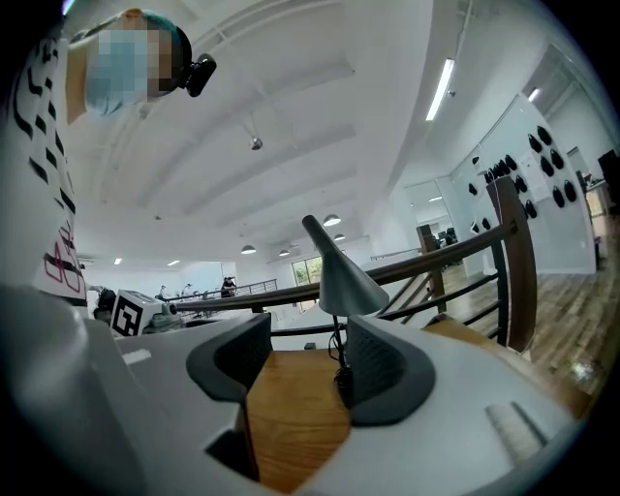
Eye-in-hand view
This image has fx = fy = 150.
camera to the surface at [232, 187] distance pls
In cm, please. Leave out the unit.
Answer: 384.6
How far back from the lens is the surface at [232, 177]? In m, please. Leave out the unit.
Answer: 3.461
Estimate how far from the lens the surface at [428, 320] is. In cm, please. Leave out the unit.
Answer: 166.7
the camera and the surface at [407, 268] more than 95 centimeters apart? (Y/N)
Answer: N
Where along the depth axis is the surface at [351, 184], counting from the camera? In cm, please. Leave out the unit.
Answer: 503.3
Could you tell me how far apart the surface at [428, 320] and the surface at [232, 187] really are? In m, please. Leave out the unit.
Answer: 5.316
